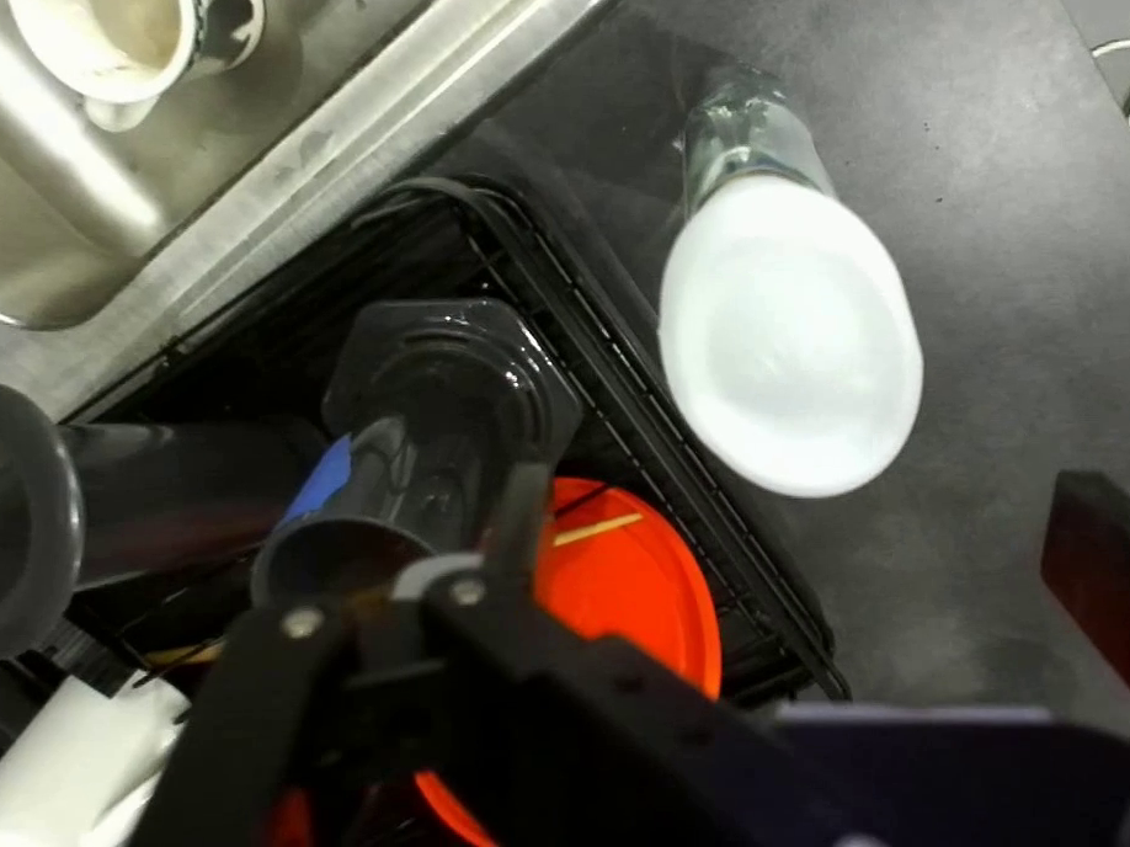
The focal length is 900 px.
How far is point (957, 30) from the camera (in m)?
0.344
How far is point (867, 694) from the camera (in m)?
0.479
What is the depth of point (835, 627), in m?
0.462
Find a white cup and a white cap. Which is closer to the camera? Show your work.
White cup: at (136, 26), depth ≈ 45.8 cm
White cap: at (787, 328), depth ≈ 17.6 cm
Depths: 17.6 < 45.8
Answer: white cap
